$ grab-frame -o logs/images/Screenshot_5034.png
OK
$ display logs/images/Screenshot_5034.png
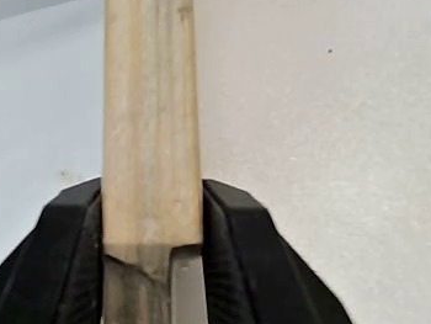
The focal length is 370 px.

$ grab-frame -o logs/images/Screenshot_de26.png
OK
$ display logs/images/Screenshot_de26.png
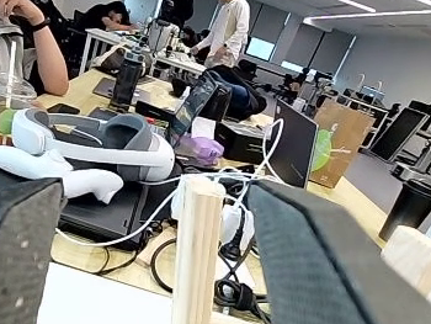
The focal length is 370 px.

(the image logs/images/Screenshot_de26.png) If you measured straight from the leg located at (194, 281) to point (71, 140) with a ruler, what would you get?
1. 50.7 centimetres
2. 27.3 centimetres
1
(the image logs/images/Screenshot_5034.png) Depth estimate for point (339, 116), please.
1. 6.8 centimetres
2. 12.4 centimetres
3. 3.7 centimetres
2
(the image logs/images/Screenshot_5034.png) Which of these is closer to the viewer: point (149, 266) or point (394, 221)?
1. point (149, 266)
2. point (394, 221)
1
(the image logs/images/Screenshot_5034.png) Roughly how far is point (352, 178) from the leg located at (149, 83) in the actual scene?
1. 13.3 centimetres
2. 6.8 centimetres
2
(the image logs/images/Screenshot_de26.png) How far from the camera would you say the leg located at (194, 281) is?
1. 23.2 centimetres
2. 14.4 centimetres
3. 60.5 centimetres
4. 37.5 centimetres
1
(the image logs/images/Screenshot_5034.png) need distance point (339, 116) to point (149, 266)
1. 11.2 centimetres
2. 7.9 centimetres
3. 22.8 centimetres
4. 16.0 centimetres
2
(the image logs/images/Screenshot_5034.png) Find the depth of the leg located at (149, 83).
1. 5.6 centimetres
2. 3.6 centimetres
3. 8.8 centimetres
3
